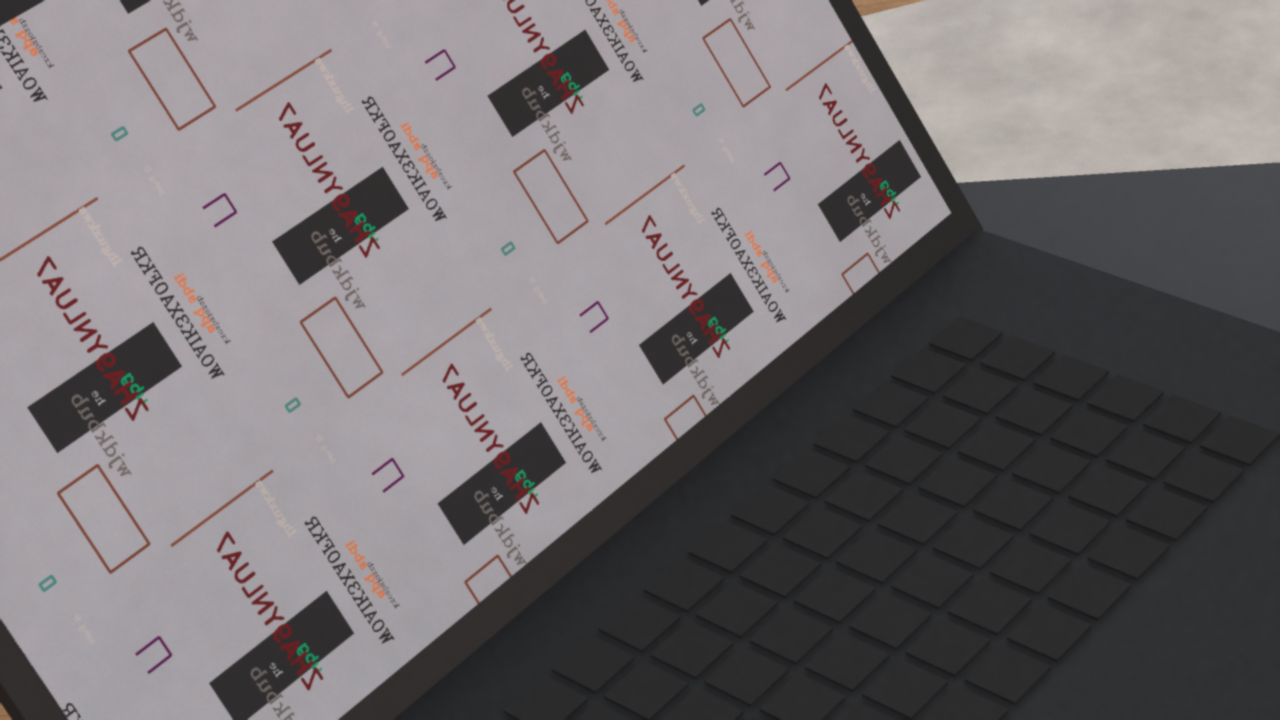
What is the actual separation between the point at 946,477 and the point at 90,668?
24.7 cm

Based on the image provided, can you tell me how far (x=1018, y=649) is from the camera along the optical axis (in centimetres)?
71.7

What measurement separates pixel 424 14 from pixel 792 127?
5.14 inches

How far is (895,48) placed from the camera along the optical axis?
1.685 m

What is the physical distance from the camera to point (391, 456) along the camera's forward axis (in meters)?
0.740

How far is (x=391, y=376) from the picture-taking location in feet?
2.442

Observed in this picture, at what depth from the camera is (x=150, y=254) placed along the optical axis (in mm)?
710

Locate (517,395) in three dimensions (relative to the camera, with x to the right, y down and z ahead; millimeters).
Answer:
(-34, 10, 766)

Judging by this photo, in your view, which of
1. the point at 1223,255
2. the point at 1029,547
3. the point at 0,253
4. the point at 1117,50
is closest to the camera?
the point at 0,253

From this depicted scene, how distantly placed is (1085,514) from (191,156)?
26.3 cm

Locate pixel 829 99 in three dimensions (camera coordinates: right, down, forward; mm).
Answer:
(59, -81, 849)

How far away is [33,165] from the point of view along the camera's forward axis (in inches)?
27.38

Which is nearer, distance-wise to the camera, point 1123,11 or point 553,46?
point 553,46

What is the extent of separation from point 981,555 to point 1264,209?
203 millimetres

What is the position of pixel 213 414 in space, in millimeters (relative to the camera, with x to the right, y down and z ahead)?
(-111, 14, 712)

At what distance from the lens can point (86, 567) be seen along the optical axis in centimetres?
68.5

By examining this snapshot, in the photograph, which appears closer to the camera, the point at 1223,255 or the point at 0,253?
the point at 0,253

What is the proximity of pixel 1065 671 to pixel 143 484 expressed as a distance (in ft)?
0.796

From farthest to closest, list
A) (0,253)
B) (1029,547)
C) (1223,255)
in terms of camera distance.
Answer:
(1223,255)
(1029,547)
(0,253)

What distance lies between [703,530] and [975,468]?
80 mm

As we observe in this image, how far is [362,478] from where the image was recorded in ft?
2.408

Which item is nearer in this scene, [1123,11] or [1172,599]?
[1172,599]

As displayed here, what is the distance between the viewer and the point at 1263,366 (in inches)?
31.47
